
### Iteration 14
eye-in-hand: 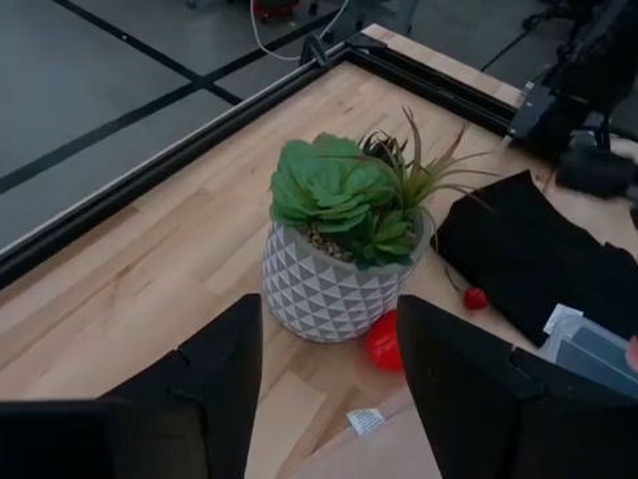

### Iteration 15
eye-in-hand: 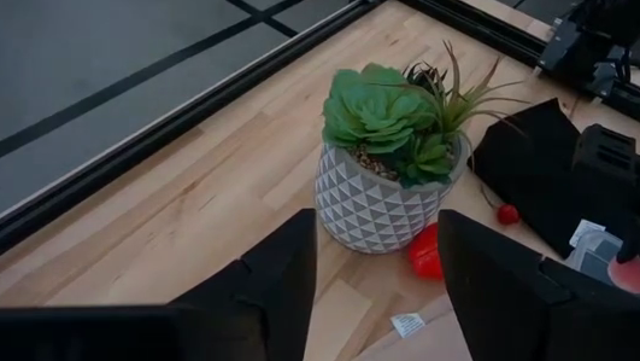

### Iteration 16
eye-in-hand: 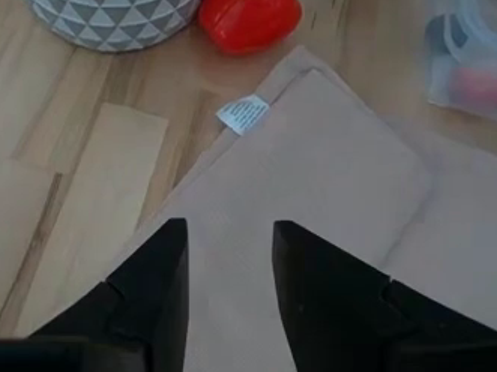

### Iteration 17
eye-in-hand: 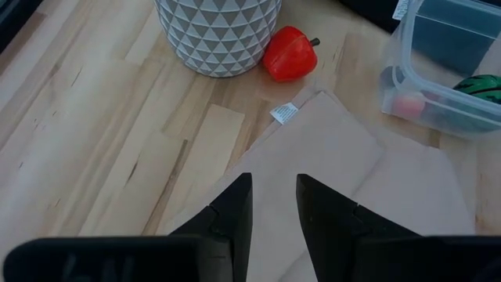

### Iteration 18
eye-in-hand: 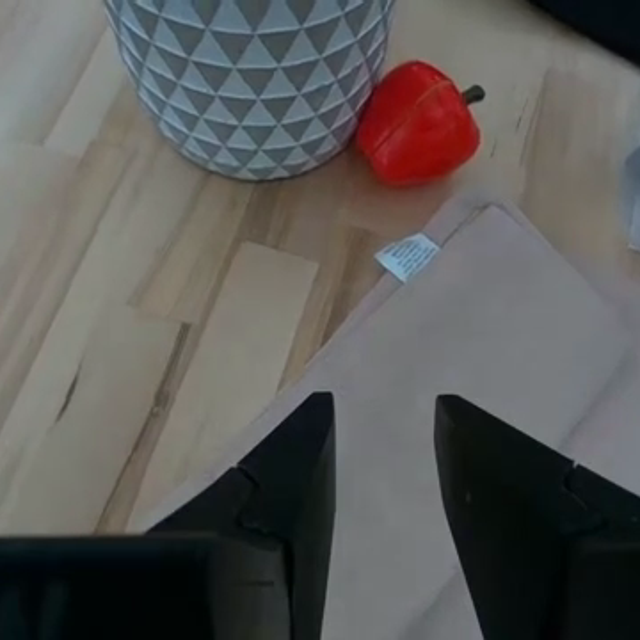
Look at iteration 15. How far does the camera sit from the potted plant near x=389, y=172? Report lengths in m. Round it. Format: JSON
{"result_m": 0.34}
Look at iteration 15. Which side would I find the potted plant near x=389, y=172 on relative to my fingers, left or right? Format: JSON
{"result": "right"}
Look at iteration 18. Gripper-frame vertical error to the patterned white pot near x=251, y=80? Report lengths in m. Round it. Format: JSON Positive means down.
{"down_m": -0.07}
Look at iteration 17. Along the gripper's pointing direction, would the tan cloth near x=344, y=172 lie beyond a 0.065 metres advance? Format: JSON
{"result": true}
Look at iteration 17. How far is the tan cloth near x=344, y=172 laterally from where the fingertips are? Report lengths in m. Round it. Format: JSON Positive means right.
{"right_m": 0.09}
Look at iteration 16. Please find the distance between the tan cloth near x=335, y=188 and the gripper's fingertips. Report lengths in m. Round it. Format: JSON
{"result_m": 0.19}
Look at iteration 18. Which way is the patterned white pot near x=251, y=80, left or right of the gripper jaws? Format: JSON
{"result": "left"}
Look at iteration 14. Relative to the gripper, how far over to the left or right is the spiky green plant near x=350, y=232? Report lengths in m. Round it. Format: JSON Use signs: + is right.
{"right_m": 0.03}
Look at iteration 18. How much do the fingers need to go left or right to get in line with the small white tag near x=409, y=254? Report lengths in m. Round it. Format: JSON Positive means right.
{"right_m": 0.03}
